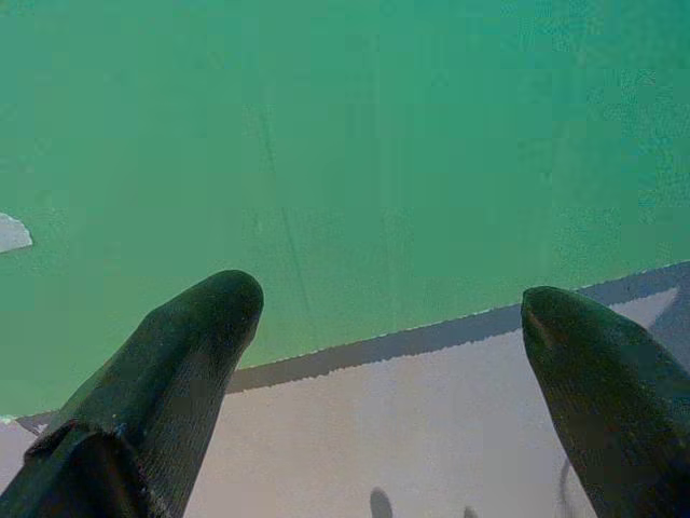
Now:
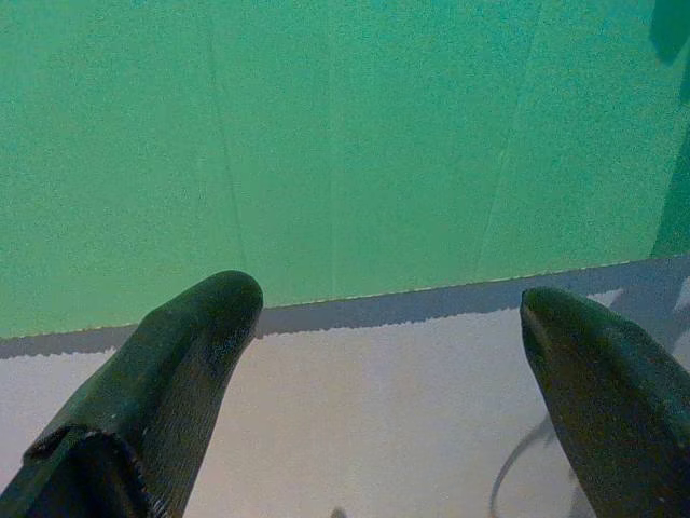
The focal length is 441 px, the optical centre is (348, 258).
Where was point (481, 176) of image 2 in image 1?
[535, 195]
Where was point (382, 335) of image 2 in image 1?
[443, 357]
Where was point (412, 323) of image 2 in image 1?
[471, 343]
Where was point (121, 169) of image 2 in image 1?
[183, 238]
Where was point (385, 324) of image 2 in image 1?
[446, 346]
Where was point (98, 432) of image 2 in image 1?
on the gripper
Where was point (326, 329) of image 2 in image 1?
[387, 359]
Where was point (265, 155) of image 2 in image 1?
[320, 206]
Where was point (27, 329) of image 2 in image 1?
hidden
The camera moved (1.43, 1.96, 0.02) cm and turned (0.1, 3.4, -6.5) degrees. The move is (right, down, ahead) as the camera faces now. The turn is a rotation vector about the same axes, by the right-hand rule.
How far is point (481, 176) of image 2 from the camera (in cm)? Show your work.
In image 1: (535, 195)
Lens distortion: small
With the camera's turn undone = (535, 195) rotated by (-0.1, -3.4, 6.5) degrees = (511, 217)
Shift in y = 217 - 176 = 41 px
Pixels from centre = 217 - 258 = -41 px
Depth = (focal length · move down - pixels from centre · move ahead) / shift = (441 · 1.96 - (-41) · 0.02) / 41 = (864.36 - (-0.82)) / 41 = 865.18 / 41 = 21.1 cm
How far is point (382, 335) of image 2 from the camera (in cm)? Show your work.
In image 1: (443, 357)
Lens distortion: small
With the camera's turn undone = (443, 357) rotated by (-0.1, -3.4, 6.5) degrees = (404, 365)
Shift in y = 365 - 335 = 30 px
Pixels from centre = 365 - 258 = 107 px
Depth = (focal length · move down - pixels from centre · move ahead) / shift = (441 · 1.96 - 107 · 0.02) / 30 = (864.36 - 2.14) / 30 = 862.22 / 30 = 28.7 cm
